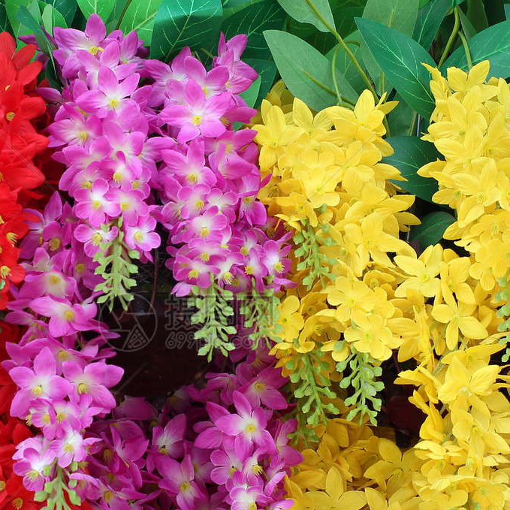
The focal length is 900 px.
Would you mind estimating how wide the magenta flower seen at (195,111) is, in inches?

2.0 in

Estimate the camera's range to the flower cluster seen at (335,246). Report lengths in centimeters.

76.5 cm

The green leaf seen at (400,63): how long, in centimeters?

10.5 cm

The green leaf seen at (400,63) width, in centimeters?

4.1 cm

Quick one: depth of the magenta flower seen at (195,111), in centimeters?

74.3 cm

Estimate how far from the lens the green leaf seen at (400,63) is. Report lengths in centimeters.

81.5 cm

